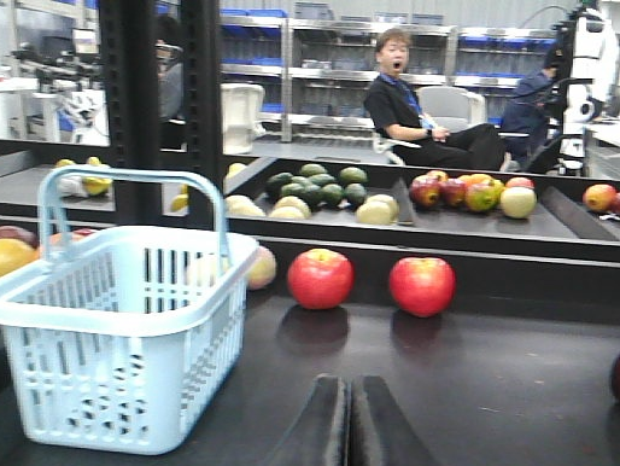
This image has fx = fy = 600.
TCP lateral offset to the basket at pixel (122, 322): left 17.8 centimeters
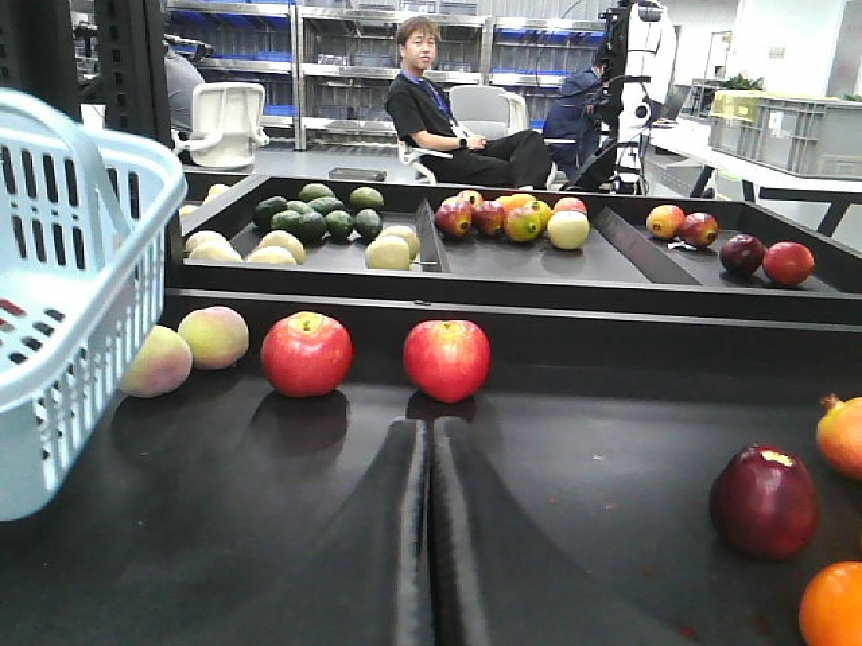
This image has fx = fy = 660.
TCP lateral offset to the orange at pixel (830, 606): right 25.3 centimeters
